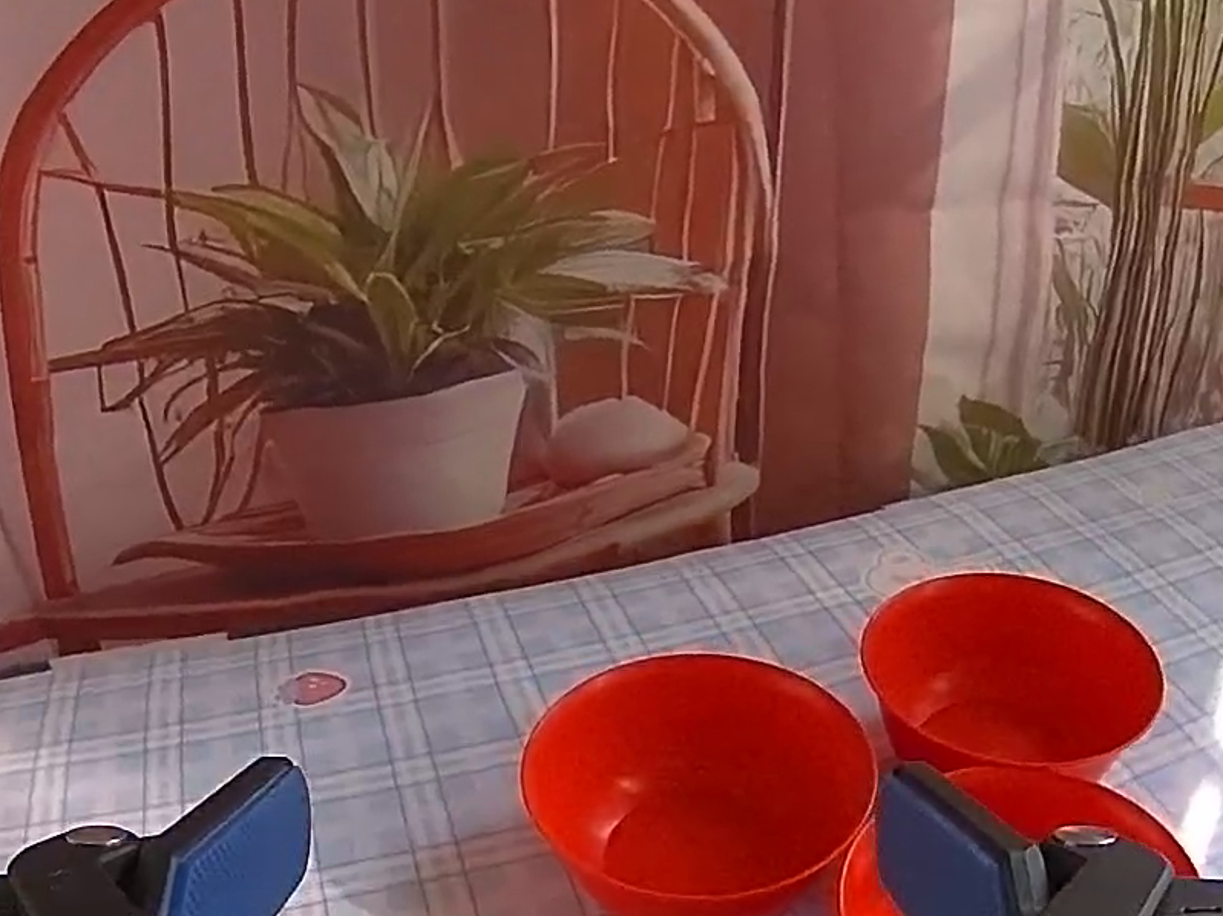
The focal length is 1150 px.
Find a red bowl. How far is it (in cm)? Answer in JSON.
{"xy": [688, 786], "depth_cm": 41.3}
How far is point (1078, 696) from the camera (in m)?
0.42
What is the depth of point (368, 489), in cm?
61.6
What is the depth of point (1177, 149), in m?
0.68
